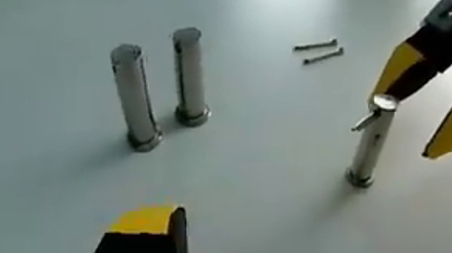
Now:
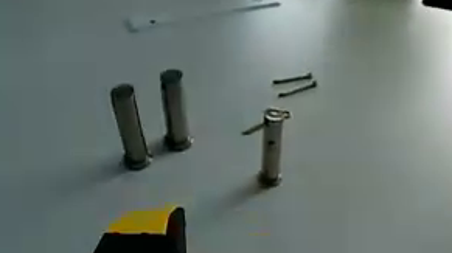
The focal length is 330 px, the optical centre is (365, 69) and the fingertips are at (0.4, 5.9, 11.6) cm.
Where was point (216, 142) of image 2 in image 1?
[234, 116]
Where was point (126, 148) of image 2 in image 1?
[130, 125]
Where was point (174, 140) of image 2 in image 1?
[188, 114]
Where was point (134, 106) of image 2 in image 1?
[141, 73]
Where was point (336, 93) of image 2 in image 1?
[362, 61]
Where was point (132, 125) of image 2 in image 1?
[138, 97]
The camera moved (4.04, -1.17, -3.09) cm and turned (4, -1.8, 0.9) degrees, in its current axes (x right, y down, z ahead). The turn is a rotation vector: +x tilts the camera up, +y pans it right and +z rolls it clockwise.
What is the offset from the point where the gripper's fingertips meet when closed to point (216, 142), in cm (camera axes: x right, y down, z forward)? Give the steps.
Match in image 1: (234, 116)
Lens distortion: too large to triangulate
Depth ≈ 25.5 cm
Right of the camera ≈ -12.6 cm
Down from the camera ≈ 6.2 cm
Offset = (right, down, depth) − fingertips = (-12.6, 6.2, 25.5) − (0.4, 5.9, 11.6) = (-13.0, 0.3, 13.9) cm
Between the fingers? no
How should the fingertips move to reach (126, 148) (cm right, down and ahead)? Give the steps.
Match in image 1: (130, 125)
Lens distortion: too large to triangulate
Depth ≈ 19.3 cm
Right of the camera ≈ -17.8 cm
Down from the camera ≈ 5.9 cm
Offset = (right, down, depth) − fingertips = (-17.8, 5.9, 19.3) − (0.4, 5.9, 11.6) = (-18.2, 0.0, 7.7) cm
Between the fingers? no
